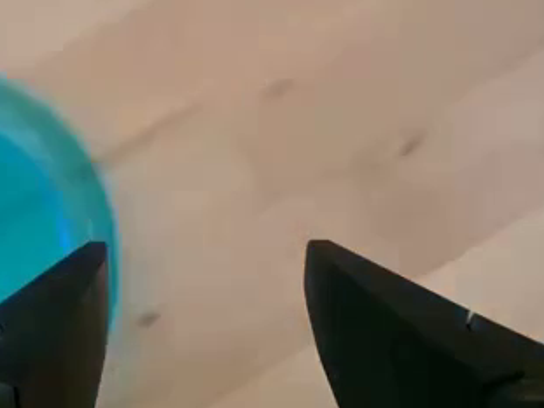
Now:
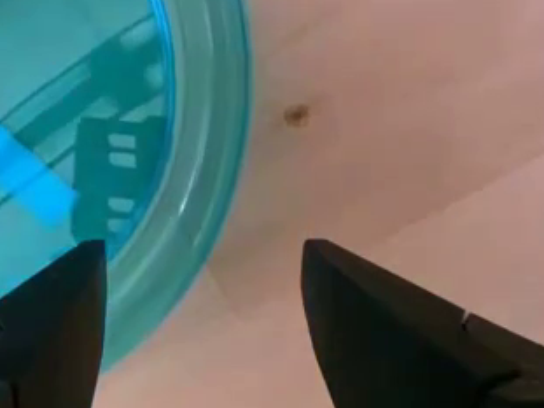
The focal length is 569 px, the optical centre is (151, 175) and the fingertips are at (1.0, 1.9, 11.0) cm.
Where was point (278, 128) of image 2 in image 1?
[135, 329]
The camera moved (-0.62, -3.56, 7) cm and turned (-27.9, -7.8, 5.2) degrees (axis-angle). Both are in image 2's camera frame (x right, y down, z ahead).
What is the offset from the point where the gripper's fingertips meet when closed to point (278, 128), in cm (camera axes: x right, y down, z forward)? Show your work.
In image 1: (135, 329)
Lens distortion: small
Corrected for the turn = (135, 329) rotated by (27.9, 7.8, -5.2) degrees = (215, 43)
Disparity in y = 43 - 128 = -85 px
Pixels from centre = 43 - 175 = -132 px
Depth = (focal length × move down - pixels from centre × move ahead) / disparity = (569 × (-3.56) - (-132) × 7) / (-85) = (-2025.64 - (-924)) / (-85) = -1101.64 / (-85) = 13.0 cm
Right of the camera = (x - centre x) × depth / focal length = (278 - 151) × 13.0 / 569 = 2.9 cm
Down from the camera = (y - centre y) × depth / focal length = (128 - 175) × 13.0 / 569 = -1.1 cm
Offset = (right, down, depth) - fingertips = (2.9, -1.1, 13.0) - (1.0, 1.9, 11.0) = (1.9, -3.0, 2.0) cm
Between the fingers? no
